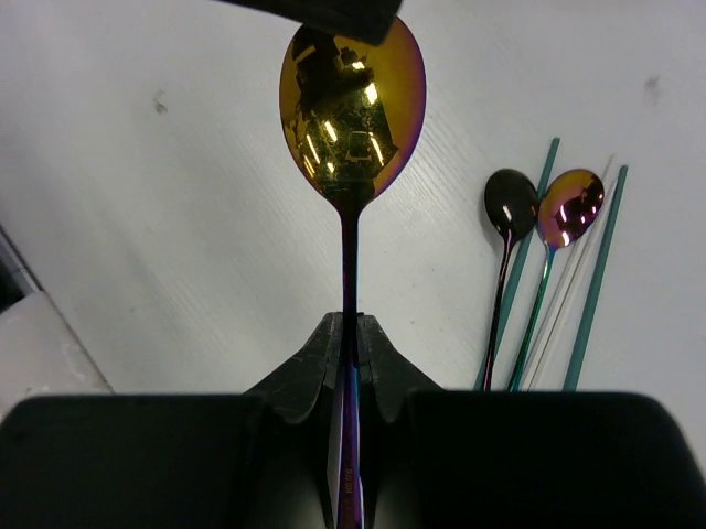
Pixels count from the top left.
Operator: Estimate depth: pixel (500,142). (Unit: m) Format: JSON
Robot: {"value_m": 0.308}
Operator: need distance pixel (500,142) to pixel (275,180)
(Unit: m) Format: JSON
Robot: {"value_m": 0.161}
Operator: what's the real distance pixel (35,321) to pixel (139,208)
(Unit: m) Format: JSON
Robot: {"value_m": 0.104}
